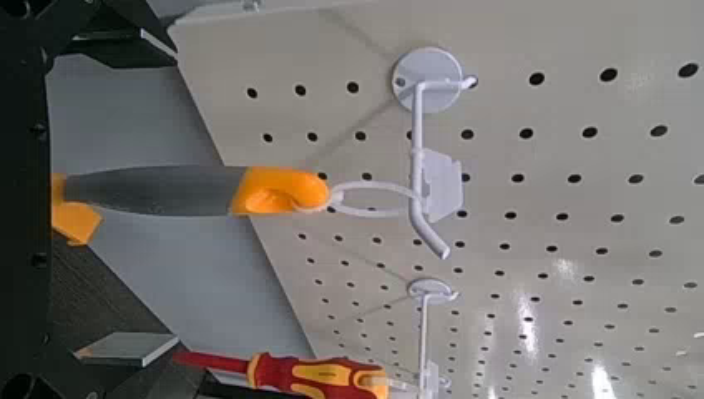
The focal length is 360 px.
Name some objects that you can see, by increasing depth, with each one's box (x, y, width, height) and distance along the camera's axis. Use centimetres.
- orange and gray handle tool: [51, 166, 278, 78], 12.7 cm
- white metal pegboard hook: [392, 47, 86, 212], 17.0 cm
- white pegboard: [171, 0, 533, 399], 23.7 cm
- orange and gray handle tool: [174, 352, 215, 47], 23.8 cm
- white metal pegboard hook: [408, 279, 50, 120], 28.6 cm

